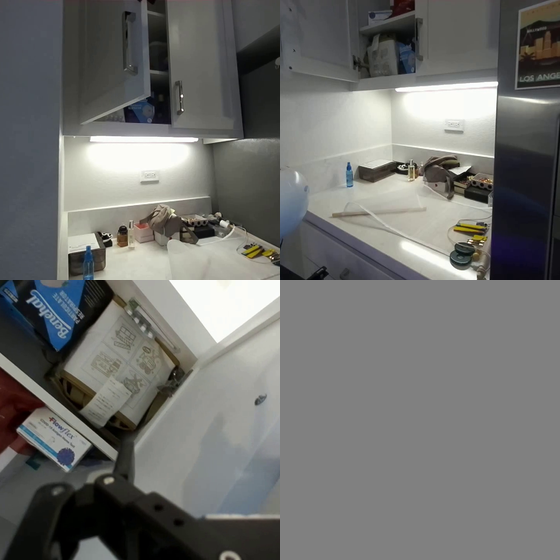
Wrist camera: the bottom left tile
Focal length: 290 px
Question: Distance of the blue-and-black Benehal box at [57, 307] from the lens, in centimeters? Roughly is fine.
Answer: 51 centimeters

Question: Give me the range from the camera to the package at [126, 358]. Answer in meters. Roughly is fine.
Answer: 0.56 meters

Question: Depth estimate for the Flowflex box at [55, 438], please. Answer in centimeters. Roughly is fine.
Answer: 50 centimeters

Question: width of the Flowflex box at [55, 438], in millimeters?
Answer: 65 millimeters

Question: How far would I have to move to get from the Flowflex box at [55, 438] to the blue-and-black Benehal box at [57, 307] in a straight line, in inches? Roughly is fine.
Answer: 9 inches

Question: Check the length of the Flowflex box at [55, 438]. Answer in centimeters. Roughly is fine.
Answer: 12 centimeters

